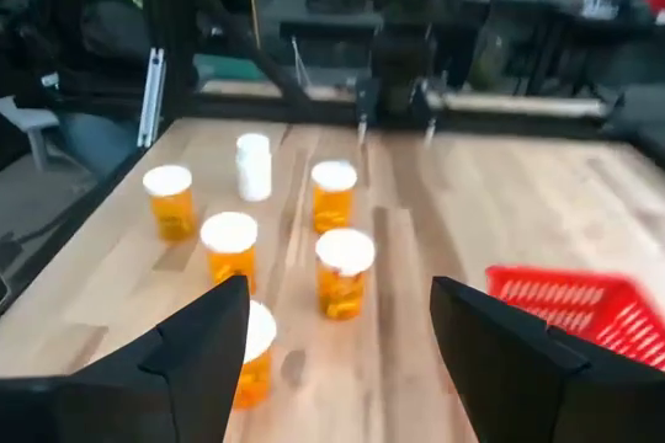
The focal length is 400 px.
Please identify whether the slotted red basket located at x=594, y=305 or the bottle is closer to the gripper's fingertips.
A. the bottle
B. the slotted red basket
B.
Advancing 33 cm: do the gripper fingertips stop short of the white cap located at x=345, y=245?
A. Yes
B. No
B.
In the image, is the bottle down or up with respect to the white cap located at x=345, y=245?
A. down
B. up
B.
Toward the white cap located at x=345, y=245: must the slotted red basket located at x=594, y=305 shift left or right in the frame?
A. left
B. right
A.
